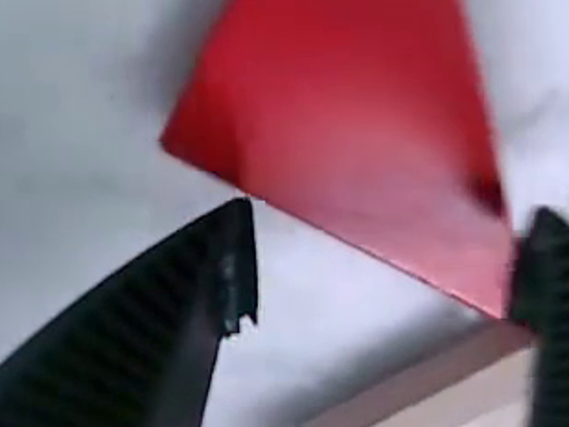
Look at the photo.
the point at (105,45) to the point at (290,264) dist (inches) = 2
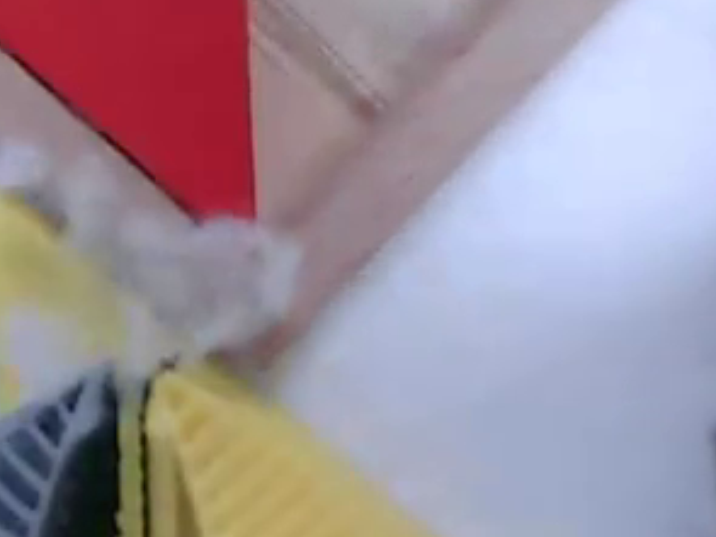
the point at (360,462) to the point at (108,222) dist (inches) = 2
